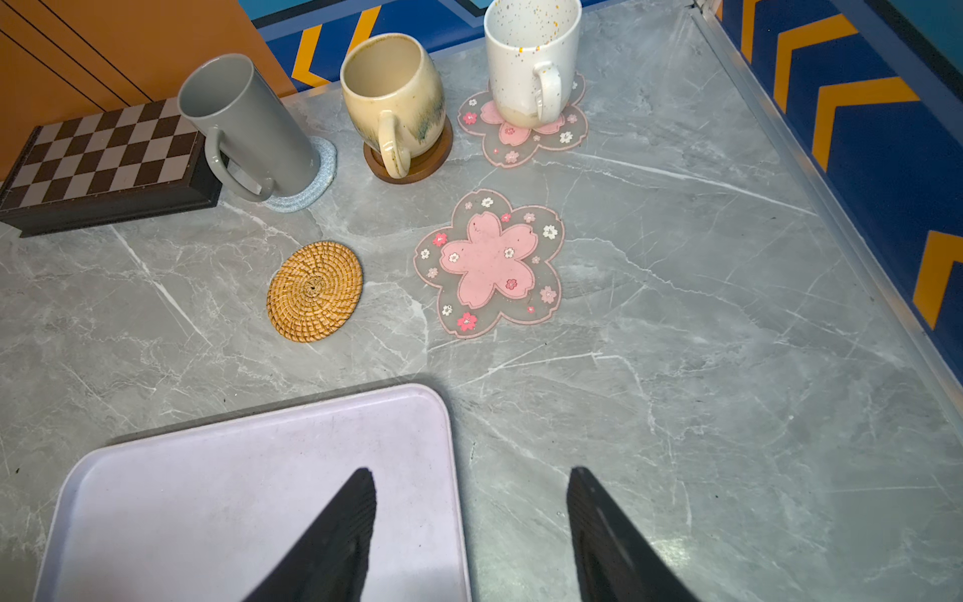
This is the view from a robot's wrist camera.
1. Measuring horizontal pixel position from the image's left edge, is the speckled white cup seen at column 529, row 28 farther from that edge than the grey cup seen at column 272, row 151?
Yes
2. Knock the speckled white cup seen at column 529, row 28 into the grey cup seen at column 272, row 151: which way does the grey cup seen at column 272, row 151 go on camera, left or right?
Left
3. Which side of centre would the rattan coaster seen at column 316, row 285 appear on in a copy of this photo wrongly mirrored left-to-right once, right or left?
Right
4. To drag the rattan coaster seen at column 316, row 285 toward the middle of the image, which side of it do you hold, right or left?
Right
